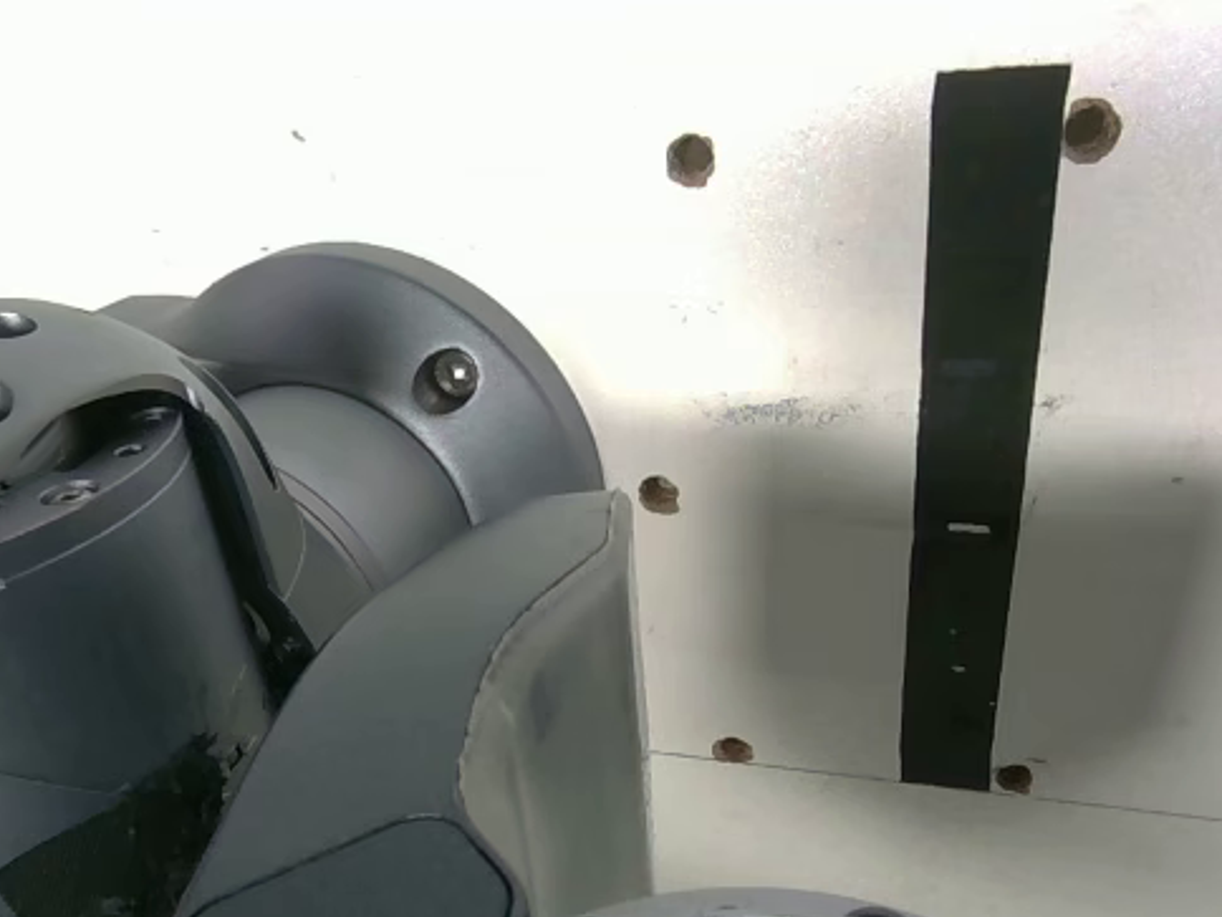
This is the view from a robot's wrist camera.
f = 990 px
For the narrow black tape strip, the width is 2.0 cm.
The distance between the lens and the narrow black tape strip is 18.2 cm.
